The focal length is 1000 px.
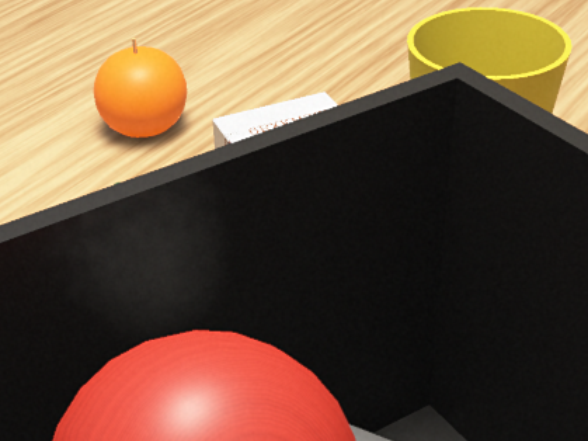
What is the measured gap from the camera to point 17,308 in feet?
1.002

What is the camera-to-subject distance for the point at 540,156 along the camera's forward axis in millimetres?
341

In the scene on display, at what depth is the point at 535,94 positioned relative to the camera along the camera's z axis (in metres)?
0.509

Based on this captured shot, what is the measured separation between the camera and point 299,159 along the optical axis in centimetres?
34.1

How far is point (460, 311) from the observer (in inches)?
16.29

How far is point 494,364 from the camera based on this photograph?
406 millimetres

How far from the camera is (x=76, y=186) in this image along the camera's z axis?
61.8 centimetres
